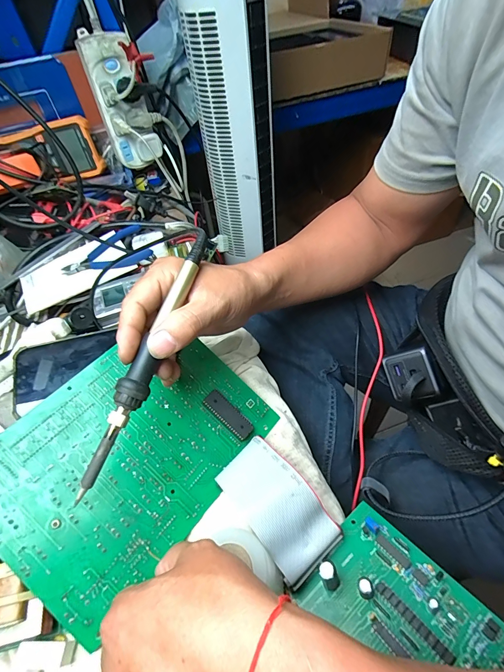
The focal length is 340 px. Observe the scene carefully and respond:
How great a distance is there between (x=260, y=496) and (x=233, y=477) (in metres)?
0.027

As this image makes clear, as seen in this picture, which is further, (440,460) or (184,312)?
(440,460)

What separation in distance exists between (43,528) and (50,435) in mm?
65

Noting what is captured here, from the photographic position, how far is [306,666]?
13.7cm

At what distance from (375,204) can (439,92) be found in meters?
0.116

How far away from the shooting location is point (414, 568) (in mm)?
236

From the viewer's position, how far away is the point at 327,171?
1.289 m

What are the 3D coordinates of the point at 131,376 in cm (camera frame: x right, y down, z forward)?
(-8.4, 2.8, 23.2)

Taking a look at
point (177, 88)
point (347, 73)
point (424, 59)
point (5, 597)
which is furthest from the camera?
point (347, 73)

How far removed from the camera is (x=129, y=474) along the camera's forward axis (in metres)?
0.274

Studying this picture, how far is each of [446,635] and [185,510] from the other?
0.631 ft

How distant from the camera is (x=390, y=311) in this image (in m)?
0.459

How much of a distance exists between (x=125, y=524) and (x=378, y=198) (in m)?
0.385

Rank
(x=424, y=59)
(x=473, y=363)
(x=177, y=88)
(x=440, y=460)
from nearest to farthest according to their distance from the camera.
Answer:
(x=424, y=59) → (x=473, y=363) → (x=440, y=460) → (x=177, y=88)

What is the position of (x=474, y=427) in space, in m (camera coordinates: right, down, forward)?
(0.226, 0.093, 0.343)

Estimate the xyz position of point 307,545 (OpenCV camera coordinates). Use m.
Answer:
(0.040, 0.151, 0.243)

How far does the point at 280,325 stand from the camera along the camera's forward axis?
0.432 metres

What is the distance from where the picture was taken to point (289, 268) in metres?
0.329

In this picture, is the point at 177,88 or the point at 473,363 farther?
the point at 177,88

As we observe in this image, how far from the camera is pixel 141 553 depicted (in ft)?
0.836

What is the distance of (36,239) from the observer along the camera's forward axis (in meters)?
0.538

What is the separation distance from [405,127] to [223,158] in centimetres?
47.1
